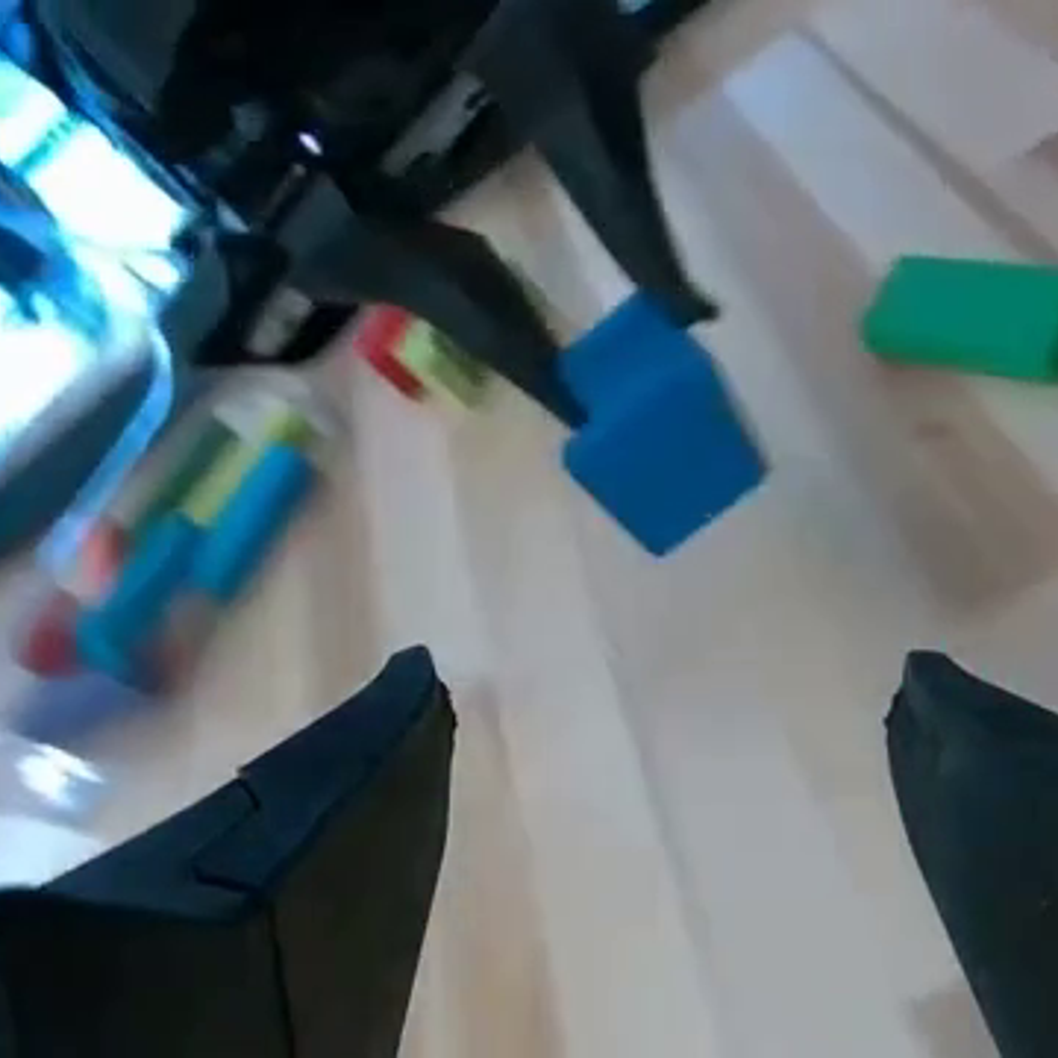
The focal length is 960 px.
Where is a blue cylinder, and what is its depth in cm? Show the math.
Position in the image: (271, 489)
Edge pixels: (203, 593), (299, 452)
Size in the image = sqrt((299 - 203)**2 + (593 - 452)**2) = 171 px
Actual size ~ 7.7 cm
Distance from the camera = focal length * actual size / size in the image = 960 * 7.7 / 171 = 43.2 cm
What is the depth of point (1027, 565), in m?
0.239
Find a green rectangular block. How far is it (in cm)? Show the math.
Position in the image: (991, 318)
Edge pixels: (972, 372), (987, 262)
Size in the image = sqrt((987 - 972)**2 + (372 - 262)**2) = 111 px
Actual size ~ 3.3 cm
Distance from the camera = focal length * actual size / size in the image = 960 * 3.3 / 111 = 28.5 cm
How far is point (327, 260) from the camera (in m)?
0.239
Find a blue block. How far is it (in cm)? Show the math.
Position in the image: (665, 459)
Edge pixels: (580, 482), (716, 373)
Size in the image = sqrt((716 - 580)**2 + (482 - 373)**2) = 174 px
Actual size ~ 3.6 cm
Distance from the camera = focal length * actual size / size in the image = 960 * 3.6 / 174 = 19.9 cm
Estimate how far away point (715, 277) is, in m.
0.362
